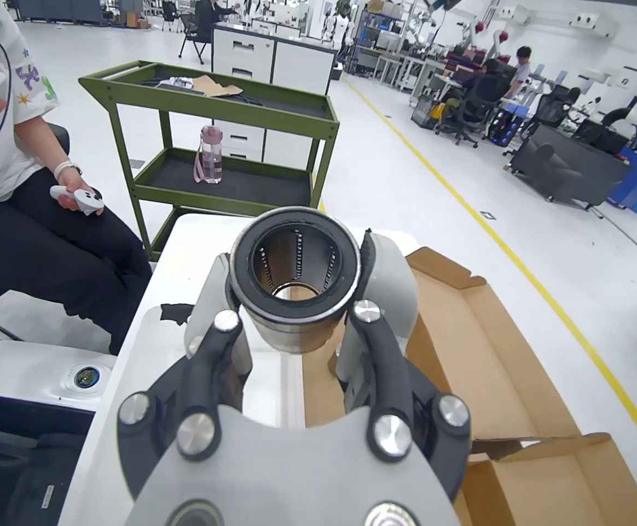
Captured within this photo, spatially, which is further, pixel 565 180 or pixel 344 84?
pixel 344 84

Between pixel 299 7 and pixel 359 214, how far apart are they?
4.508m

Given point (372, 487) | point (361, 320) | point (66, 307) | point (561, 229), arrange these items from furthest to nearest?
point (561, 229) → point (66, 307) → point (361, 320) → point (372, 487)

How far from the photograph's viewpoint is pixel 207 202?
2.879 feet

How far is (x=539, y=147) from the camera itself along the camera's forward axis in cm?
262.3

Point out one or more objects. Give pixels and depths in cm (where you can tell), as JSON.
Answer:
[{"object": "green cart", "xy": [212, 138], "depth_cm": 90.1}, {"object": "metal cylindrical bearing", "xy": [296, 280]}]

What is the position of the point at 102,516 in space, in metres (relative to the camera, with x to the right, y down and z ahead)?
(-0.210, 0.249, 0.227)

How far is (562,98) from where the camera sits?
2814 millimetres

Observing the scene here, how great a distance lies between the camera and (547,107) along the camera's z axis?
3.007 m

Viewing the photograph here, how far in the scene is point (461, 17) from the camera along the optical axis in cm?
455.4

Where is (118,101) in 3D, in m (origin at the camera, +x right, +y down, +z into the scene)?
(-0.528, -0.426, 0.628)

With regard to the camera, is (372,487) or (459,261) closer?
(372,487)

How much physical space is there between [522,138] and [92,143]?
194.99 inches

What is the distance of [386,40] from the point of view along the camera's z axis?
4.328 metres

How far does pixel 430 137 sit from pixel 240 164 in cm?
312.2

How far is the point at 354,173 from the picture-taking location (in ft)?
7.116

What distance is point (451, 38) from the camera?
14.591 feet

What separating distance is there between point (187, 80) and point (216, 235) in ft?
1.936
